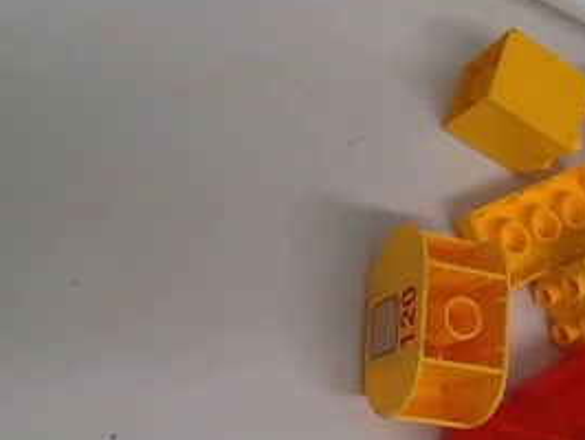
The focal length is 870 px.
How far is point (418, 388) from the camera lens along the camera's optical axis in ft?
0.871

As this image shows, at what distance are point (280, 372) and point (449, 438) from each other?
62 mm

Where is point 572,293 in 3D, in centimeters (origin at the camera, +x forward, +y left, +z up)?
(30.5, -10.0, -2.6)

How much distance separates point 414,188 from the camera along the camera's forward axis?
1.048 feet

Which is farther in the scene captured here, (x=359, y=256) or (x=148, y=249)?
(x=359, y=256)

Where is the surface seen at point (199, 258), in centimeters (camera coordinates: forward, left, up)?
(28.2, 3.0, -1.3)

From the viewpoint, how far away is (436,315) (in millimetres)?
264

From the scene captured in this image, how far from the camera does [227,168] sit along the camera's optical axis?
0.968 ft

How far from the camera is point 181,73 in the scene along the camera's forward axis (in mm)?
298

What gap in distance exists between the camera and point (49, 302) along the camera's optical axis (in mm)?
261

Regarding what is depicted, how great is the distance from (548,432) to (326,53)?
0.507 ft

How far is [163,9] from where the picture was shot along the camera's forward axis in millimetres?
303

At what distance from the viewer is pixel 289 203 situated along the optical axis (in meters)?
0.299

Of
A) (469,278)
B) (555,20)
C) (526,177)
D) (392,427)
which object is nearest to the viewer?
(469,278)

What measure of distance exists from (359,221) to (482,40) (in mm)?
97

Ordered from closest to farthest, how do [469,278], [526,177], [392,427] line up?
[469,278]
[392,427]
[526,177]

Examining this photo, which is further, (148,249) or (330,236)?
(330,236)

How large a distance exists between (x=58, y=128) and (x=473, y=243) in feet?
0.449

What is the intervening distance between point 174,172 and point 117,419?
3.23 inches

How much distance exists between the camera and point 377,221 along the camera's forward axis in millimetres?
310

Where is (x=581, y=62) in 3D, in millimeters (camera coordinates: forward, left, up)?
(363, -119, 64)

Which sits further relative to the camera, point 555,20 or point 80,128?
point 555,20

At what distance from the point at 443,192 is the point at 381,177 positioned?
0.025 metres
